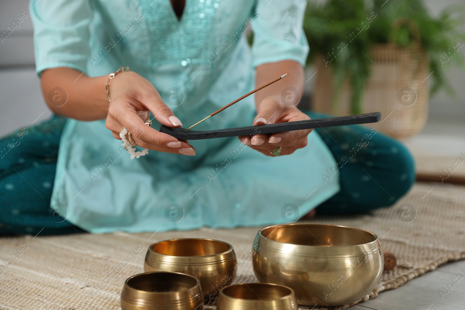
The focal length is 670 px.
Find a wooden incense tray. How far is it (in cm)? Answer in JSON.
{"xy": [273, 127], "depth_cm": 70.8}
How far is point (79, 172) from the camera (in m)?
1.026
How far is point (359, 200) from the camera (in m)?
1.087
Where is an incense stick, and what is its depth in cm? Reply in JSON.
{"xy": [238, 99], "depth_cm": 72.3}
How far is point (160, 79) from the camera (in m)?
1.031
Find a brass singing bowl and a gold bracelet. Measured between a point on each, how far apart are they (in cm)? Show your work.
Brass singing bowl: at (319, 261), depth ≈ 64.9 cm
Gold bracelet: at (112, 77), depth ≈ 82.3 cm
Offset in the image plane ≈ 30.6 cm
Depth offset = 82.3 − 64.9 = 17.4 cm
Distance = √(offset in the image plane² + depth offset²) = √(30.6² + 17.4²) = 35.2 cm
